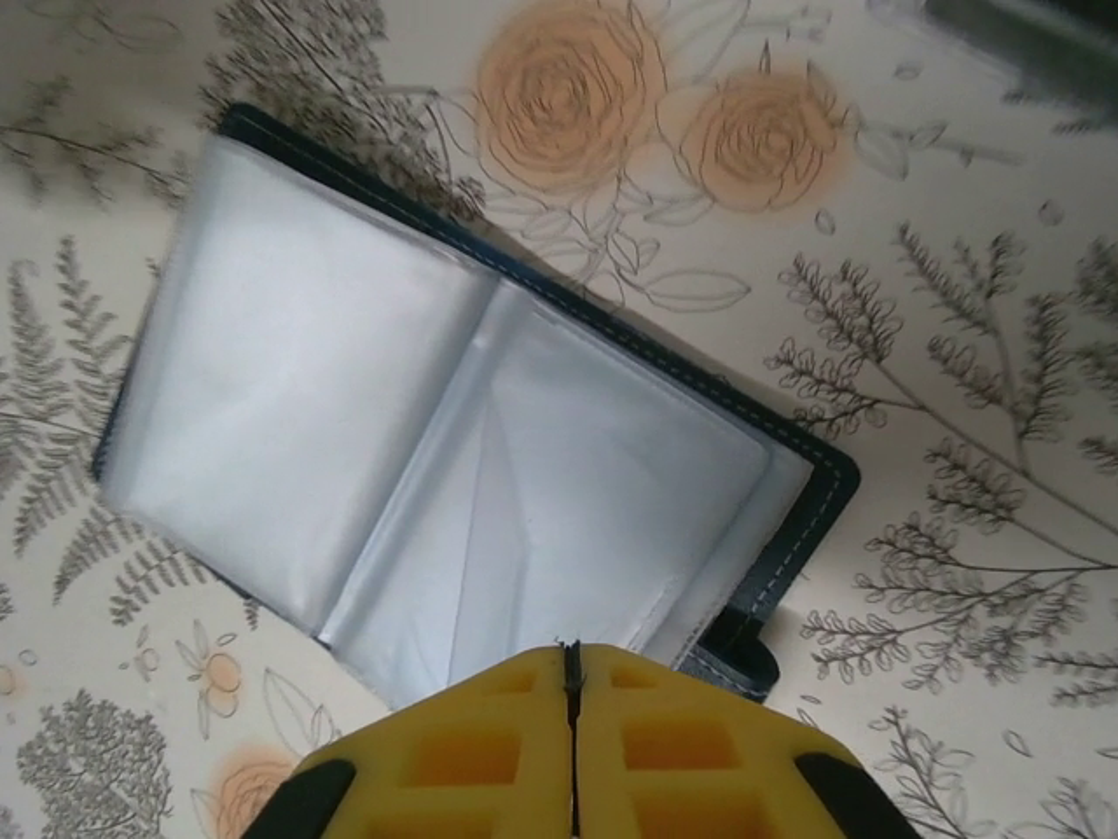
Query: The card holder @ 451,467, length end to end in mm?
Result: 152 millimeters
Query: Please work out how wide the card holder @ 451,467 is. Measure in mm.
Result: 98 millimeters
